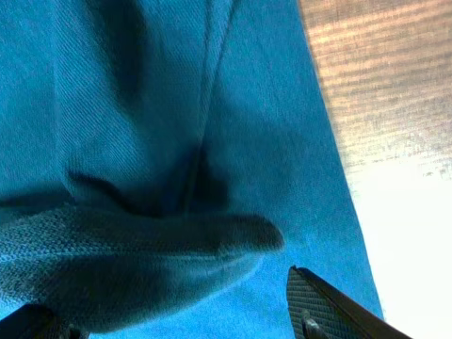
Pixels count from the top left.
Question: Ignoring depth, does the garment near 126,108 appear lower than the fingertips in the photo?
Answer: No.

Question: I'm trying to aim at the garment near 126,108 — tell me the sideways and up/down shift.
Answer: Left 27 millimeters, up 42 millimeters.

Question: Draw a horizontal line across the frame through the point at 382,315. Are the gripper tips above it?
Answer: Yes.

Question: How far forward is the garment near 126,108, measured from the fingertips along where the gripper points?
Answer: About 48 millimeters.

